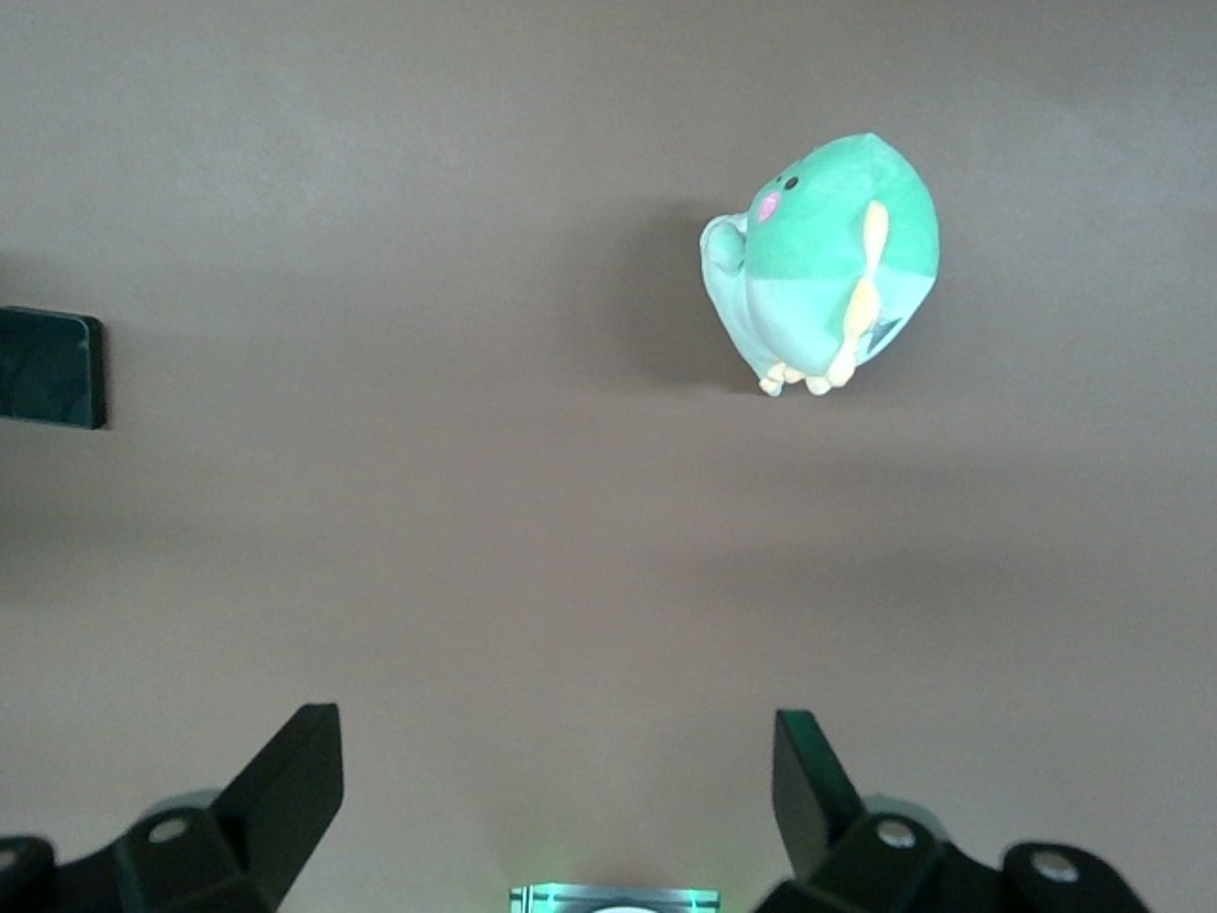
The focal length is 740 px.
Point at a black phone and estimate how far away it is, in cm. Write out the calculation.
Pixel: (52, 369)
Endpoints: (53, 312), (53, 423)
Apparent size = 423 − 312 = 111 px
Physical size ≈ 8.3 cm
Distance = focal length × physical size ÷ apparent size = 740 × 8.3 ÷ 111 = 55.3 cm
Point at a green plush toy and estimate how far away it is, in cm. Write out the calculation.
Pixel: (818, 274)
Endpoints: (772, 180), (883, 347)
Apparent size = √((883 − 772)² + (347 − 180)²) = 201 px
Physical size ≈ 10.8 cm
Distance = focal length × physical size ÷ apparent size = 740 × 10.8 ÷ 201 = 39.8 cm
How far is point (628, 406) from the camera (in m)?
0.568
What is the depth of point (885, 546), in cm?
59.6
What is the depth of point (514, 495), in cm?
58.4
